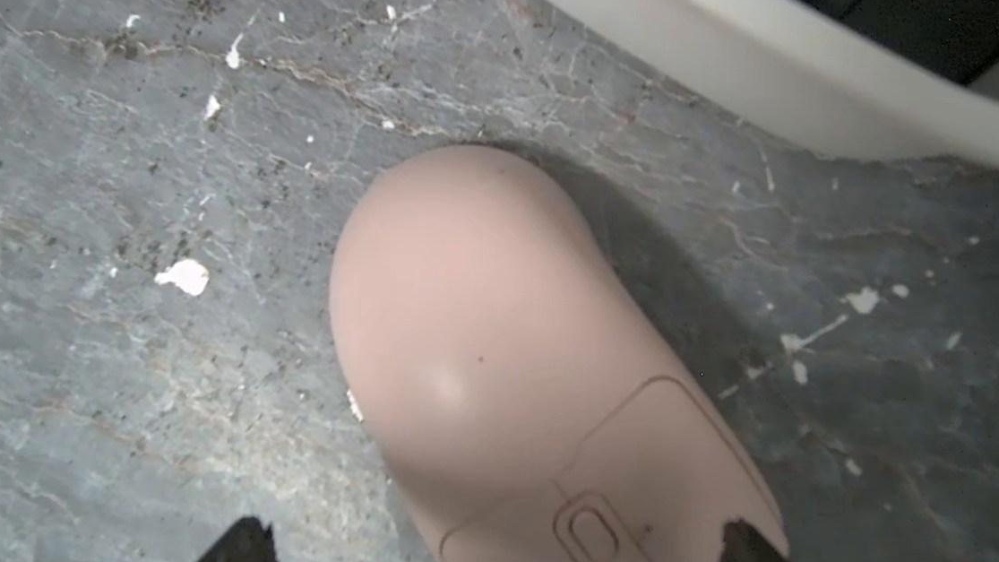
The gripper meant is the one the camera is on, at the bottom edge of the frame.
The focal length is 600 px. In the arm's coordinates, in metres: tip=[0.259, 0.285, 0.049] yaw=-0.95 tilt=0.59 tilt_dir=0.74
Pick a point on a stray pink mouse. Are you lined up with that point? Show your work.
Stray pink mouse: at (493, 392)
Going straight down, the gripper lands at: (507, 531)
Error right in the image ≈ -0.002 m
Error up in the image ≈ 0.021 m
Image right, in the arm's axes = (cos(yaw), sin(yaw)) = (cos(-0.95), sin(-0.95)) = (0.582, -0.813)
Image up, in the arm's axes = (-sin(yaw), cos(yaw)) = (0.813, 0.582)
Move = error right × image right + error up × image up = -0.002 × (0.582, -0.813) + 0.021 × (0.813, 0.582) = (0.016, 0.014) m
Goal = tip + move = (0.259, 0.285) + (0.016, 0.014) = (0.275, 0.299) m
Distance to move = √(0.016² + 0.014²) = 0.021 m
Lined up (within 0.02 m)? 0.021 ≥ 0.02, so no
